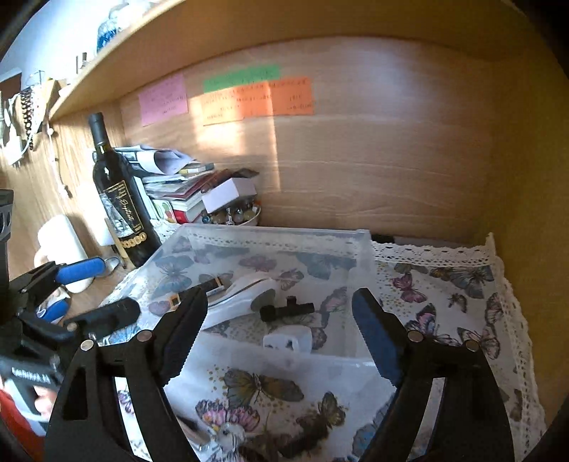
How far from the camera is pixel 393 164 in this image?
300mm

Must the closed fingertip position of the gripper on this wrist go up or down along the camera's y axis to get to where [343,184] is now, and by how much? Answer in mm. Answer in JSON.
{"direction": "up", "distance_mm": 121}

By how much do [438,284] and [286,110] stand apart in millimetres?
342

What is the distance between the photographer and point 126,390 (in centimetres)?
15.4

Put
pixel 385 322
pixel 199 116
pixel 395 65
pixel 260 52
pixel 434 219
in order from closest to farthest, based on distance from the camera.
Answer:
1. pixel 385 322
2. pixel 395 65
3. pixel 260 52
4. pixel 434 219
5. pixel 199 116

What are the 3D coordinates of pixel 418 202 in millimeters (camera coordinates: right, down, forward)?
(235, -57, 316)

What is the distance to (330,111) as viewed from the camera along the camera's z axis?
0.947 ft

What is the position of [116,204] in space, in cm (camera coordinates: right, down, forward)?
(-26.1, -5.1, 27.9)

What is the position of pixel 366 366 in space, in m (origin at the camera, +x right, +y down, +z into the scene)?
(0.085, 0.128, 0.175)

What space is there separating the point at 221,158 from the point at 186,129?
10.2 centimetres

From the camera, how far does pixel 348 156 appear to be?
1.049 ft

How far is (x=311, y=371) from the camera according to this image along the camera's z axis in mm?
180

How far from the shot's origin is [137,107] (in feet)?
1.198

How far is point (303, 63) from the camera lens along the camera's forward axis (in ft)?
0.827

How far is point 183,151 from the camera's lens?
16.02 inches

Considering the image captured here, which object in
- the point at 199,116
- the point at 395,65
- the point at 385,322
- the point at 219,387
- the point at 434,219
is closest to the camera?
the point at 385,322

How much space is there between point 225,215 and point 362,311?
0.301 metres

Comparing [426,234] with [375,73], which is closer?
[375,73]

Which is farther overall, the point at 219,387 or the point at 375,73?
the point at 375,73

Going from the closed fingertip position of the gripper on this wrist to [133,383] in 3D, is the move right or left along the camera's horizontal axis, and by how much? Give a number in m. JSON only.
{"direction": "left", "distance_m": 0.046}

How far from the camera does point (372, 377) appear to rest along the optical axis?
0.539ft

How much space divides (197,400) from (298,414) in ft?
0.321

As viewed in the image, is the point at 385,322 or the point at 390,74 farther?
the point at 390,74

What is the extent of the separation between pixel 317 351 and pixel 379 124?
0.314m

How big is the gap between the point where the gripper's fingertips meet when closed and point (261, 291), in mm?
106

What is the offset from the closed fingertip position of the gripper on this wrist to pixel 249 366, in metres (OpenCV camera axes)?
(-0.031, 0.095, 0.061)

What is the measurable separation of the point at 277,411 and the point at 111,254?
47.5 cm
